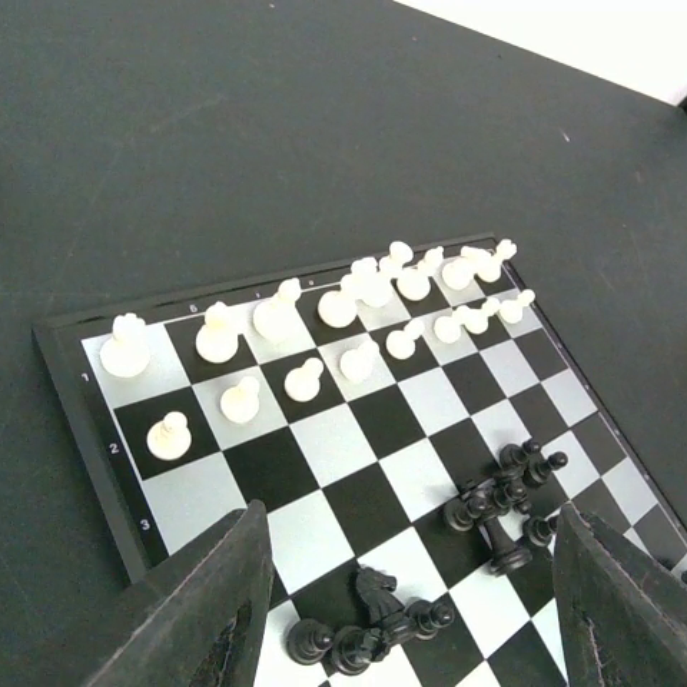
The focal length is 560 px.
Let me know the depth of the black pawn seen at (x=309, y=640).
Answer:
0.196 meters from the camera.
Let's figure out how wide the black pawn seen at (x=309, y=640) is.
Answer:
My estimate is 0.017 meters.
At what distance from the camera does the glossy checked board appear?
Answer:
I'd say 0.253 meters.
